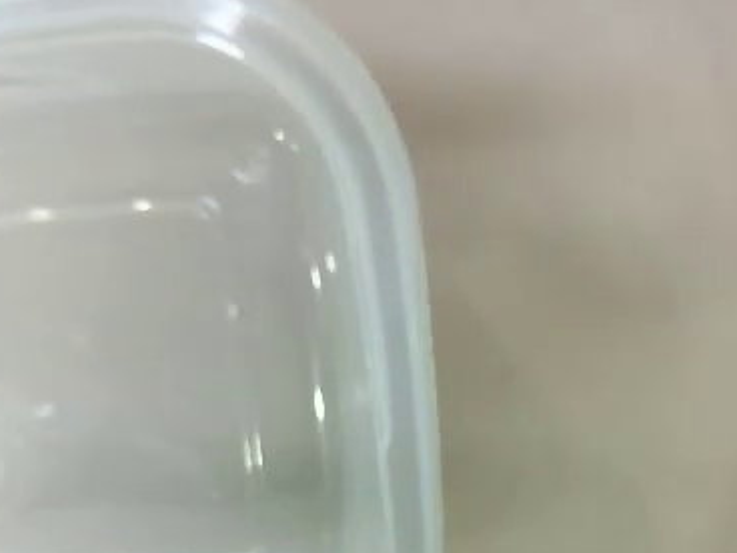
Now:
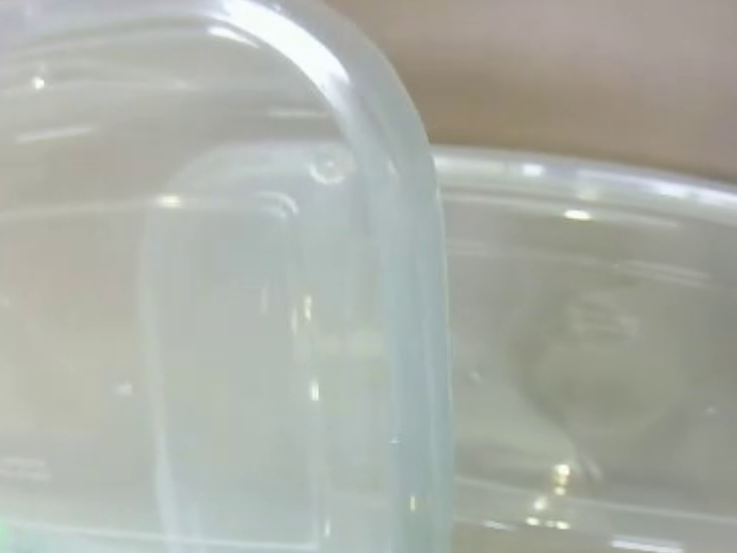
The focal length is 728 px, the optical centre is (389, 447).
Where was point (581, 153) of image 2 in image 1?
out of view
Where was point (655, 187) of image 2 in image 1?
out of view
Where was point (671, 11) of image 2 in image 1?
out of view
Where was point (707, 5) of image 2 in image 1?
out of view
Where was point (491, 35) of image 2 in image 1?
out of view
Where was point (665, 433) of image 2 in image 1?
out of view
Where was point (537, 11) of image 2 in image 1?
out of view
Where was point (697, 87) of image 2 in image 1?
out of view
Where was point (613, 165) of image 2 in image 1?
out of view
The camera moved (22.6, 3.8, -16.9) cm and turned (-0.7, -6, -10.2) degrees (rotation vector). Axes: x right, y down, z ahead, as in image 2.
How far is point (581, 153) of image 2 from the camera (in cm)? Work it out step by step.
Match in image 1: out of view, so can't triangulate
Estimated depth ≈ 27.6 cm
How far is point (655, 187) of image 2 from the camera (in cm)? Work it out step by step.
Match in image 1: out of view, so can't triangulate
Estimated depth ≈ 27.5 cm
